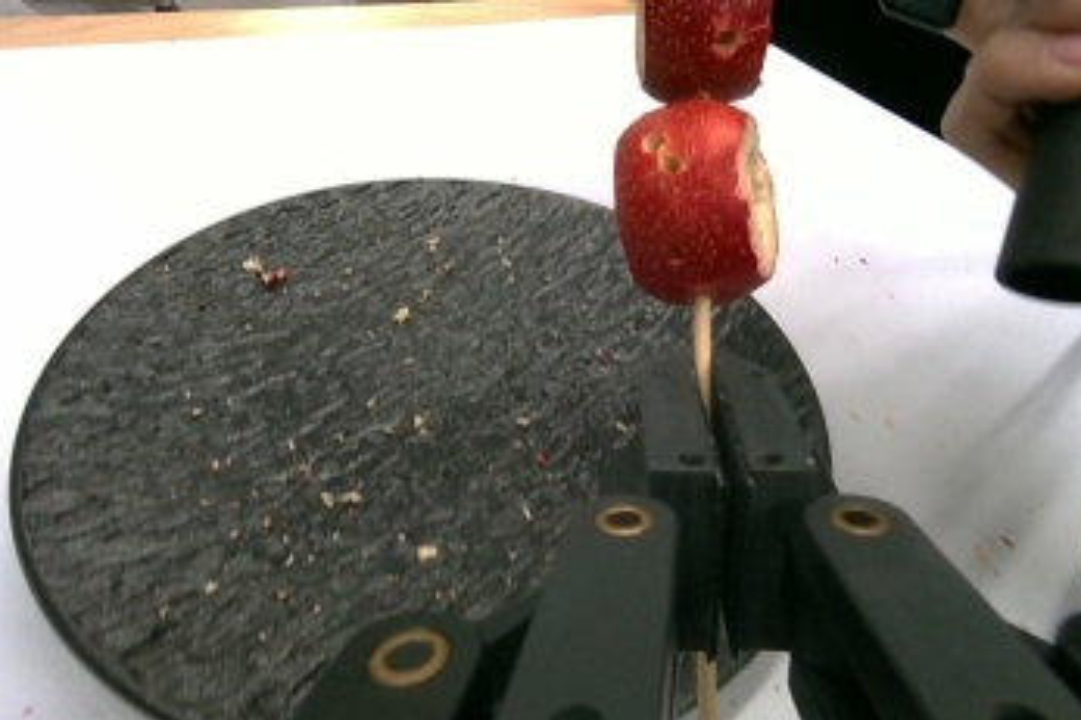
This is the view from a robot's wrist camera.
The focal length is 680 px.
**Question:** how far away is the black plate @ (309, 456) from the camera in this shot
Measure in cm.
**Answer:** It's about 17.8 centimeters away.

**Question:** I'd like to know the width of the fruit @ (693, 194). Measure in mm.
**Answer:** Roughly 21 millimeters.

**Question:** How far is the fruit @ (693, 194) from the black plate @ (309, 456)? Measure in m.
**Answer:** It's about 0.137 meters.

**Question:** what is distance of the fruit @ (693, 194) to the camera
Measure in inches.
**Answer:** About 3.5 inches from the camera.

